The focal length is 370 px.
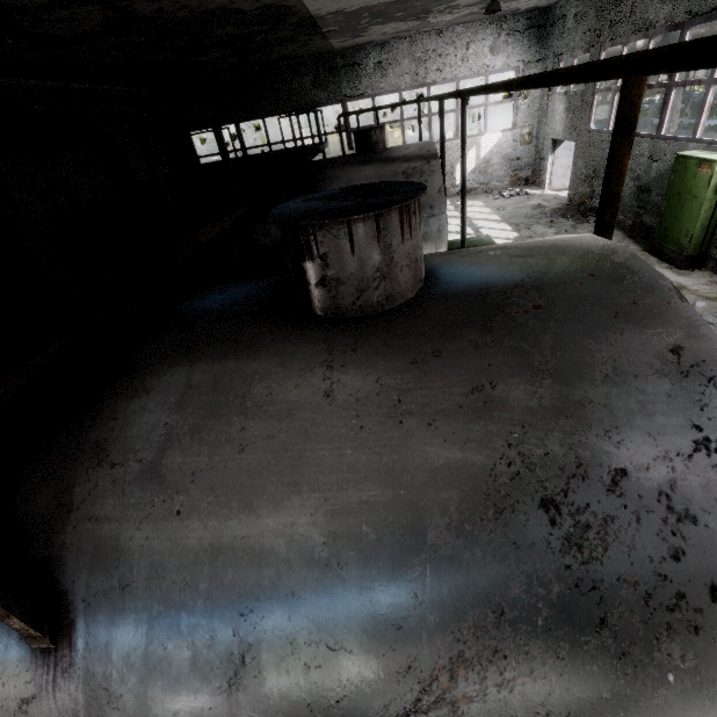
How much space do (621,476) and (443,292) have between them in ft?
3.38

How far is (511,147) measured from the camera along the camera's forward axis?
60.1 feet

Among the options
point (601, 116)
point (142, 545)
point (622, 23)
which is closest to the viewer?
point (142, 545)

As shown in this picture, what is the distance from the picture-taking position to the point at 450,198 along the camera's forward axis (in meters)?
19.3

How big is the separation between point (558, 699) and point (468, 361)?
1131mm

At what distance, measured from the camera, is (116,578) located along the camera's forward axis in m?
1.40

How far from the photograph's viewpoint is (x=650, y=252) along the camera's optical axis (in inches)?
406

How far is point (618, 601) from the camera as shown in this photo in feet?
3.89

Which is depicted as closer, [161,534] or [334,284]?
[161,534]

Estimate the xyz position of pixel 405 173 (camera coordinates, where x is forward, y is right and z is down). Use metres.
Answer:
(7.64, 0.97, -3.83)

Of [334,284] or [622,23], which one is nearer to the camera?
[334,284]

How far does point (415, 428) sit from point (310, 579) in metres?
0.65

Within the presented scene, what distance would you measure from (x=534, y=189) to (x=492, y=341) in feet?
66.4

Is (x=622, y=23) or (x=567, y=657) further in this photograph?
(x=622, y=23)

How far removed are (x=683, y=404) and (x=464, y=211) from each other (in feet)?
25.2

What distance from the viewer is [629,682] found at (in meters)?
1.16

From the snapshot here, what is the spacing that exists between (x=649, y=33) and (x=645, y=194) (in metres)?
4.19

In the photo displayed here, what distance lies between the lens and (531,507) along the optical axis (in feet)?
4.18

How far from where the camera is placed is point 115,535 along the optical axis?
1.45 meters

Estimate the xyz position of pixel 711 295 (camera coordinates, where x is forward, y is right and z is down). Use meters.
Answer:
(8.18, 7.72, -1.39)

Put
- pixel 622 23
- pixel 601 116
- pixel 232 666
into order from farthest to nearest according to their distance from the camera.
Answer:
pixel 601 116, pixel 622 23, pixel 232 666

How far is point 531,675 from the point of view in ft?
3.93

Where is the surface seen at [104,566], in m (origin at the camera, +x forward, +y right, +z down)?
(1.42, -0.97, 0.80)
